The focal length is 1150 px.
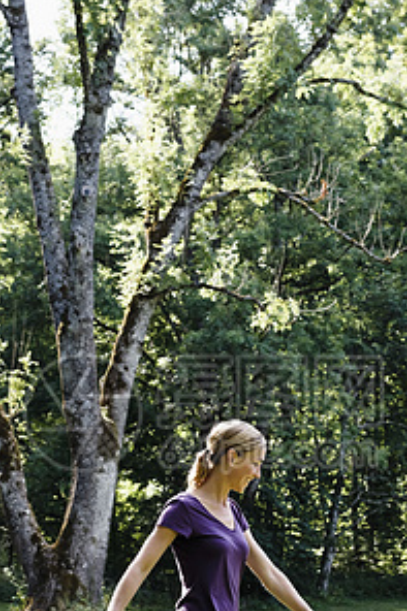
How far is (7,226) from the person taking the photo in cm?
1826

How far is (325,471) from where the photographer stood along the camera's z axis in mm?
30360

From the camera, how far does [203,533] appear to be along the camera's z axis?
5.31m

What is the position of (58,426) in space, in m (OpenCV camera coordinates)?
(-3.69, 3.08, 29.18)

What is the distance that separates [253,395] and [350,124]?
7756mm

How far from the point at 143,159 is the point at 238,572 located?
1407cm

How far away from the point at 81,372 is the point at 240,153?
1091 centimetres

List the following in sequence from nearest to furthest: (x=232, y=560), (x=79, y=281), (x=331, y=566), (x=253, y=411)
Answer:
(x=232, y=560)
(x=79, y=281)
(x=253, y=411)
(x=331, y=566)

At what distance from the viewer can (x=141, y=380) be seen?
95.8 ft

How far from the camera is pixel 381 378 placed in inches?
1215

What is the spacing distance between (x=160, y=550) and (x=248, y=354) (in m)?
21.3

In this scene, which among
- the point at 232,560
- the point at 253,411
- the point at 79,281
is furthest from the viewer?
the point at 253,411

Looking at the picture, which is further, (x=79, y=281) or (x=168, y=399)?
(x=168, y=399)

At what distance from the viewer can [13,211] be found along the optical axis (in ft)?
103

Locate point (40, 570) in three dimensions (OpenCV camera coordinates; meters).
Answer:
(-2.62, 4.25, 18.12)

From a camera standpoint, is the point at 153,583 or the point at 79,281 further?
the point at 153,583

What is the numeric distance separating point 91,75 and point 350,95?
15.3ft

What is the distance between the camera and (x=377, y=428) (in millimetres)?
31525

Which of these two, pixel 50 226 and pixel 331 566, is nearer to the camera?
pixel 50 226

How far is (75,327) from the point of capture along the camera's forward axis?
18.7 m

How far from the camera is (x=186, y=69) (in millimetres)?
32851

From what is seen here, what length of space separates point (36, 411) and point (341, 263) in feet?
29.3

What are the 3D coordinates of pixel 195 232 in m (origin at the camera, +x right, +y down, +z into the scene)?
(-0.15, -1.30, 20.77)
